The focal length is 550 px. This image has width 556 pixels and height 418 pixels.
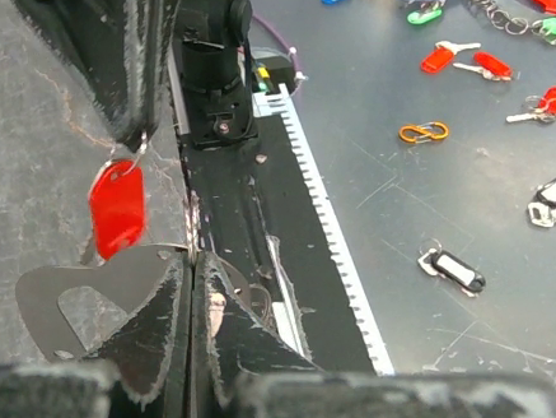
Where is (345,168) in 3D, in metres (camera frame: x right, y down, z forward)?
(0.064, -0.040, 0.563)

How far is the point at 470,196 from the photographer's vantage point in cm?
55.1

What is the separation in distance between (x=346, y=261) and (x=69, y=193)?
0.27 m

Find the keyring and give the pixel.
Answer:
[66, 300]

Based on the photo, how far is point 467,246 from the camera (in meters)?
0.52

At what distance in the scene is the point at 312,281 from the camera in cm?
48.0

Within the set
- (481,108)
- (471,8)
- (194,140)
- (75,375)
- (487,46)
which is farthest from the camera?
(471,8)

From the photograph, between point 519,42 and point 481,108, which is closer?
point 481,108

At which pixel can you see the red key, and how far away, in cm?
(117, 208), 18.4 cm

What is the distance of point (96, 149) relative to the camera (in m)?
0.56

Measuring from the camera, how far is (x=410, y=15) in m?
0.72

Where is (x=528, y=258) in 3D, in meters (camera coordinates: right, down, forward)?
(0.215, 0.042, 0.513)

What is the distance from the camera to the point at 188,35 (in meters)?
0.52

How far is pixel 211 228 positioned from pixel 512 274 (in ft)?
0.86

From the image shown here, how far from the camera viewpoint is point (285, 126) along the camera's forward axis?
59.3 cm

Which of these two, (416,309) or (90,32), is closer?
(90,32)

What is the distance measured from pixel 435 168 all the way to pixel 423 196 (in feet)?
0.13

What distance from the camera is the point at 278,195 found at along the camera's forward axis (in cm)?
53.5

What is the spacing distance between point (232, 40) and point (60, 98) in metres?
0.22
